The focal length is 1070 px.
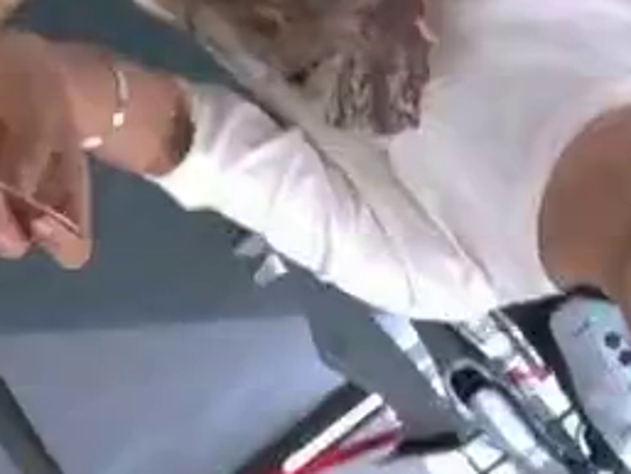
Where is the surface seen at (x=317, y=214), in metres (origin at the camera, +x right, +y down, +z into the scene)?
(0.000, -0.016, 0.891)

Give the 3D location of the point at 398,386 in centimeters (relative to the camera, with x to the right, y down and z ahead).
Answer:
(26.2, 48.6, 340.8)

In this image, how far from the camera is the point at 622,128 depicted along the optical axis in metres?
0.852

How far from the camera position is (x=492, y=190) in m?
0.886

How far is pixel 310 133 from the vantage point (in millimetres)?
926

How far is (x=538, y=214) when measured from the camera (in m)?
0.873

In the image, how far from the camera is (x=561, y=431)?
2126 mm

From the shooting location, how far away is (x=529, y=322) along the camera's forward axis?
6.876 ft

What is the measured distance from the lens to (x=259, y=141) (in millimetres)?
856

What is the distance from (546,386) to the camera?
2139 millimetres

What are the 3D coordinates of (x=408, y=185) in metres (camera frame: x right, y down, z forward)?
(0.077, -0.041, 0.917)

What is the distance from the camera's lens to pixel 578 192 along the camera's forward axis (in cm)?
85.2
